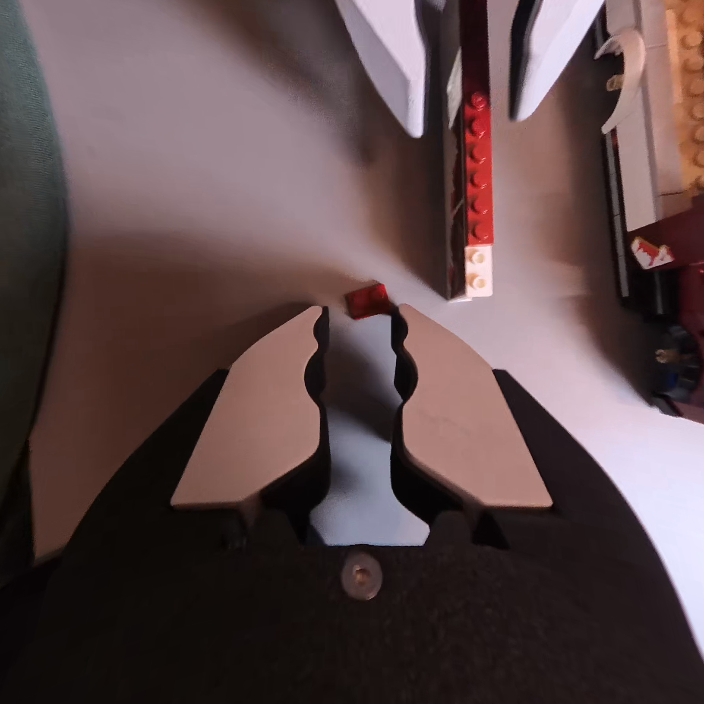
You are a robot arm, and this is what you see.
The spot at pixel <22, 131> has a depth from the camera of 14.3cm.
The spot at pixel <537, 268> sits 13.9cm from the camera.
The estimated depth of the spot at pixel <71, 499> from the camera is 16.7cm.
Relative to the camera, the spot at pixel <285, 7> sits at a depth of 13.8cm.
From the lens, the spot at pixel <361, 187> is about 14.3cm away.
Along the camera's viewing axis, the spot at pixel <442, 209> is 14.1cm out.
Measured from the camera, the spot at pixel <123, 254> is 15.4cm away.
